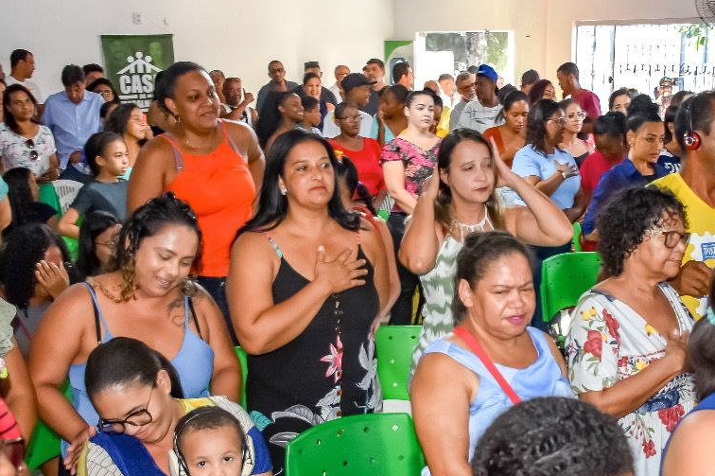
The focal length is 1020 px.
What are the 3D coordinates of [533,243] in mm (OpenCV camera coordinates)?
(754, 23, 4303)

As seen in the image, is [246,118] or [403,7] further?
[403,7]

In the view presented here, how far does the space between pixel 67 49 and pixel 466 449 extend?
14.9 metres

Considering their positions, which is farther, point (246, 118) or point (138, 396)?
point (246, 118)

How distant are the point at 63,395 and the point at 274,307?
0.66 meters

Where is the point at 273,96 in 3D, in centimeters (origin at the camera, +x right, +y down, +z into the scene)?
(-58, -100, 754)

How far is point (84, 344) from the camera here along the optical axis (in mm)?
3029

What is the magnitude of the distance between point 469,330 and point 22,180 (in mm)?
4325

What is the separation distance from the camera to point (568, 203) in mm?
6134

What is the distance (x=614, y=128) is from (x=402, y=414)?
3649mm

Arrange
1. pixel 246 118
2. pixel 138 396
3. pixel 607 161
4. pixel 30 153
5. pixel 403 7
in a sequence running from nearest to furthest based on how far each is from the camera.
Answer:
pixel 138 396
pixel 607 161
pixel 30 153
pixel 246 118
pixel 403 7

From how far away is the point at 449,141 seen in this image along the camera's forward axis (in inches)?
147

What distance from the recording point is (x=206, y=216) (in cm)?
400

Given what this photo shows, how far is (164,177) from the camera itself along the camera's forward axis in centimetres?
396

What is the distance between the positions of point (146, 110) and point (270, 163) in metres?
12.8

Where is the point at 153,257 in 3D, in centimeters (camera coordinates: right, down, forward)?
(-57, 6, 299)

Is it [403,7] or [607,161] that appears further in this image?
[403,7]

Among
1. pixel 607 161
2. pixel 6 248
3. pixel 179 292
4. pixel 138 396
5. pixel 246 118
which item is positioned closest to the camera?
pixel 138 396

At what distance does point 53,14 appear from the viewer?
1597 centimetres

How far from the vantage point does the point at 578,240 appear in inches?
210

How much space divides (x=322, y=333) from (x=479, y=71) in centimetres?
706

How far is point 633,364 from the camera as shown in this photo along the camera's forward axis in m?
2.64

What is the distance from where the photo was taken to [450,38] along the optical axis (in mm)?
17347
